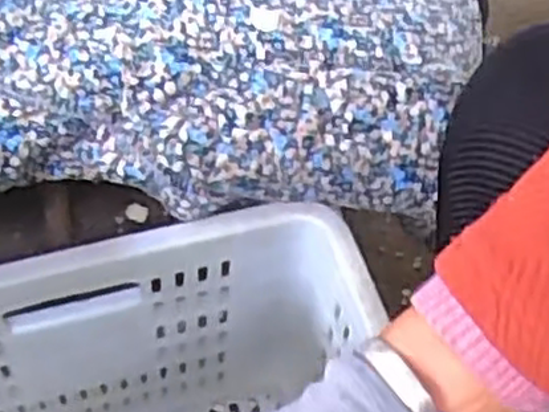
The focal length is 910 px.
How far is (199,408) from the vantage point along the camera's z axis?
0.756 m

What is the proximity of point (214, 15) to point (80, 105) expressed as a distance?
89 millimetres

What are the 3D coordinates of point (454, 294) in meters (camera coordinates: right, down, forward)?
(0.063, 0.031, 0.325)

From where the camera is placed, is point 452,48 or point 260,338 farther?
point 260,338

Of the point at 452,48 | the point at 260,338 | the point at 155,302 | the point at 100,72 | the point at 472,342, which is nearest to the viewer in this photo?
the point at 472,342

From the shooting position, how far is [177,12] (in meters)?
0.490

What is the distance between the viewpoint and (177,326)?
650 millimetres

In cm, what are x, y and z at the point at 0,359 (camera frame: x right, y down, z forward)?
(-18.5, 10.4, 60.7)

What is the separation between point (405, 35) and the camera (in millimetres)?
511

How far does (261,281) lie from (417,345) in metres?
0.309

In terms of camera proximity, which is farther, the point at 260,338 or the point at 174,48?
the point at 260,338

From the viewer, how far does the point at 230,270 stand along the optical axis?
607 mm

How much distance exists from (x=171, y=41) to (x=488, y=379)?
0.257 metres

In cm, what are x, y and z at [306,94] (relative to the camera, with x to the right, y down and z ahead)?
(1.7, -6.0, 48.9)

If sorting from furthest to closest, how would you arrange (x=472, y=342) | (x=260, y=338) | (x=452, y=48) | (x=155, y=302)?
1. (x=260, y=338)
2. (x=155, y=302)
3. (x=452, y=48)
4. (x=472, y=342)

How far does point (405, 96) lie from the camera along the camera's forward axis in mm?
499

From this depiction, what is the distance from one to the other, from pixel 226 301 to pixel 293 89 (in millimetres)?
205

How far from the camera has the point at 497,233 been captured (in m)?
0.324

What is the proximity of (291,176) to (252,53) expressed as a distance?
7.1cm

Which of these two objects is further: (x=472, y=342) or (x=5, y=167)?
(x=5, y=167)

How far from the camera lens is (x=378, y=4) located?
20.52 inches

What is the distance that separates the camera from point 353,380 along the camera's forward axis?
1.059 ft

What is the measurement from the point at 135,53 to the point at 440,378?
0.251m
